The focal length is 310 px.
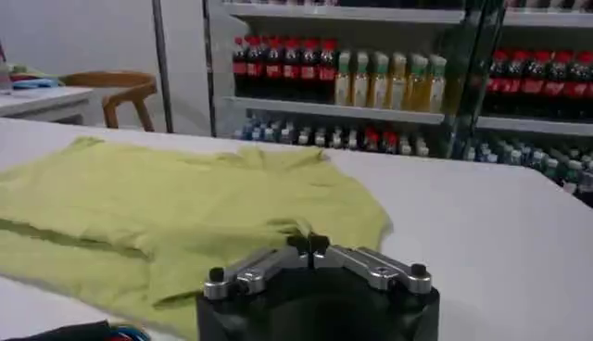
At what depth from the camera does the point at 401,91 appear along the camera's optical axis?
119.1 cm

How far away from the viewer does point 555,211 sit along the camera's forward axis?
0.391 meters

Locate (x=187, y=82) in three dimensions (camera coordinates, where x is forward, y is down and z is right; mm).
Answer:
(1936, -591, -712)

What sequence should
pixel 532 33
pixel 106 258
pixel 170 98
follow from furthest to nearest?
pixel 170 98 > pixel 532 33 > pixel 106 258

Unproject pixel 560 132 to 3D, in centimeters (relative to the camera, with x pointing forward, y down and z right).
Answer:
(112.6, -16.4, 96.5)

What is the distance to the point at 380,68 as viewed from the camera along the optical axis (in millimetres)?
1172

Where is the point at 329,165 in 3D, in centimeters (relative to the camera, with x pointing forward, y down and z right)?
(49.9, -1.8, 4.8)

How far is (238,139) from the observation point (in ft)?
4.500

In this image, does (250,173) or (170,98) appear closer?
(250,173)

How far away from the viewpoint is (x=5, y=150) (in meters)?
0.501

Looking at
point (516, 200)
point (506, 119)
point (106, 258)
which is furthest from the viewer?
point (506, 119)

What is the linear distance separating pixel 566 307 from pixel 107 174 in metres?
0.536

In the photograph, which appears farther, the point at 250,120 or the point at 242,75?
the point at 250,120

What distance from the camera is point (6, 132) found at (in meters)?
0.579

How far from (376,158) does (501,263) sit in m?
0.273

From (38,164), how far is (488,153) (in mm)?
1441

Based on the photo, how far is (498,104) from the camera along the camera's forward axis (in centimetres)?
116.7

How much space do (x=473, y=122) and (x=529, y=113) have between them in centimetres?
26.7

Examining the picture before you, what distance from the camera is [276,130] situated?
4.526ft

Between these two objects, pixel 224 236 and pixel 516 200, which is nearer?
pixel 224 236

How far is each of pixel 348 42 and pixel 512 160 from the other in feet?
2.905

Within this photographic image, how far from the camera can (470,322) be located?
22.9 cm

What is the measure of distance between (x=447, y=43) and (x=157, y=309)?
137.6 cm
